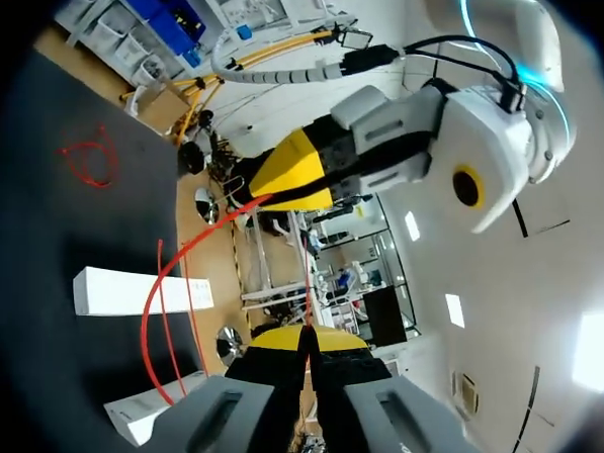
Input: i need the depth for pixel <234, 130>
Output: The depth is 254.9 cm.
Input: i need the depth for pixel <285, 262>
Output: The depth is 374.2 cm.
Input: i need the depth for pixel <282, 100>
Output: The depth is 230.0 cm.
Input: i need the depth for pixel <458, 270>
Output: The depth is 247.7 cm.
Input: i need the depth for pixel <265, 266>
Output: The depth is 242.7 cm.
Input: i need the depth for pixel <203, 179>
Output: The depth is 202.5 cm.
